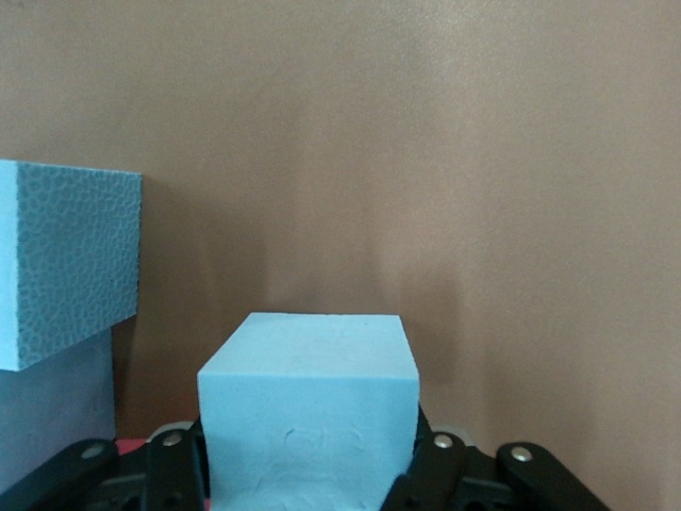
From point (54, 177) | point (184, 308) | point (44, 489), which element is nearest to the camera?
point (44, 489)

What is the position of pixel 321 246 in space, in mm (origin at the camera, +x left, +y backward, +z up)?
(9, -164, 5)

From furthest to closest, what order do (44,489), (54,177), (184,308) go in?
1. (184,308)
2. (54,177)
3. (44,489)

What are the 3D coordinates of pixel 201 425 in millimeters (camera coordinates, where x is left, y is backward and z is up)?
(39, -113, -46)

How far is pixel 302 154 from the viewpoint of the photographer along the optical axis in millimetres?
160

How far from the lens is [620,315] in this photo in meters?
0.16

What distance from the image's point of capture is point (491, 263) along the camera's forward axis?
160 mm

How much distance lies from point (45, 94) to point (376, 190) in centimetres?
13.9

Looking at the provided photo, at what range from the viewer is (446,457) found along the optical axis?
0.10 m

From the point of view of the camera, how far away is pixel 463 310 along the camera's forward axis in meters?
0.16

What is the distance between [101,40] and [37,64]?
29 mm

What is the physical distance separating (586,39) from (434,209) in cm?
7.9

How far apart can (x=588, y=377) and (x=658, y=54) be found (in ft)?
0.40

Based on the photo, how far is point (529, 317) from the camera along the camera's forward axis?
162 mm

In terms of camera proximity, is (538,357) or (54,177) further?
(538,357)

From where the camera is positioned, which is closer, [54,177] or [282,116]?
[54,177]

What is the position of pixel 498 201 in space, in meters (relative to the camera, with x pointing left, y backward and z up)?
(-0.059, -0.156, 0.022)

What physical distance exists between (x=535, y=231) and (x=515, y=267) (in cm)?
1.6

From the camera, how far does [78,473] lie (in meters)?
0.09

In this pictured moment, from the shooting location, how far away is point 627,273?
0.16m

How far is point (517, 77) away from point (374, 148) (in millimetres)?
58

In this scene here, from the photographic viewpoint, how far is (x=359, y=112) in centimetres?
15.6
